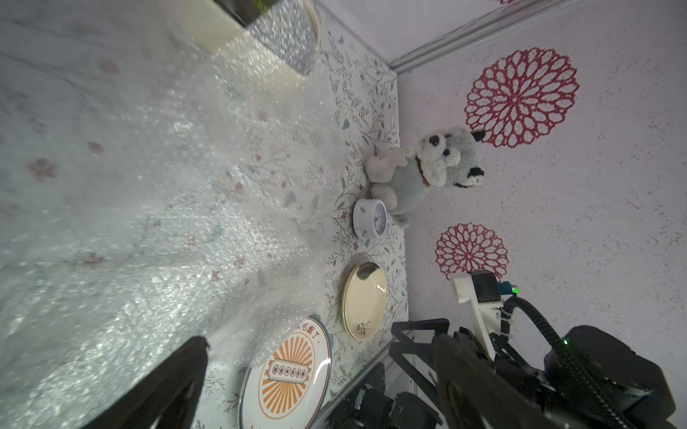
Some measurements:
1. Would the hand remain short of the bubble wrap at 180,249 following a 90mm forward move along its axis? Yes or no?
yes
2. Compute the x-y correction (end-effector frame, no approach) needed to point the gripper at the plate at 284,389. No need to be exact.
Move 62mm to the left and 292mm down.
3. How far does the TCP still need to travel forward to reach the level of the plate at 284,389? No need to be exact.
Estimated 144mm.
4. I need the approach-axis distance from the fingertips to the white alarm clock at 370,216. No need to be exact.
Around 374mm forward.
5. sideways move needed to align with the bubble wrap at 180,249? No need to be exact.
From here, 158mm to the left.
